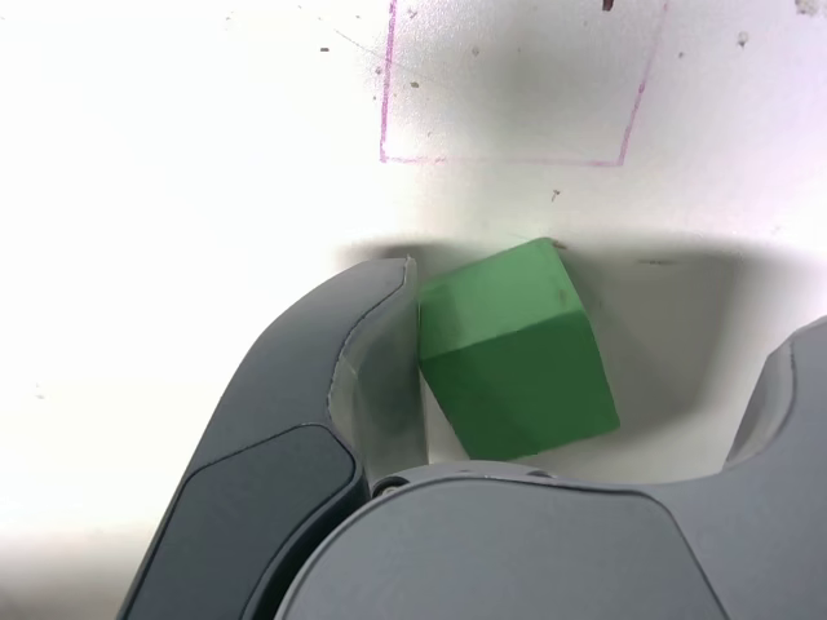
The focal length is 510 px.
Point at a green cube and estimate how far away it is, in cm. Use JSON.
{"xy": [518, 354], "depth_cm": 12.0}
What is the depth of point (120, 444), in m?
0.194
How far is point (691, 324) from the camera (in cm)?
15.5
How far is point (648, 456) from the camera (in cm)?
18.5
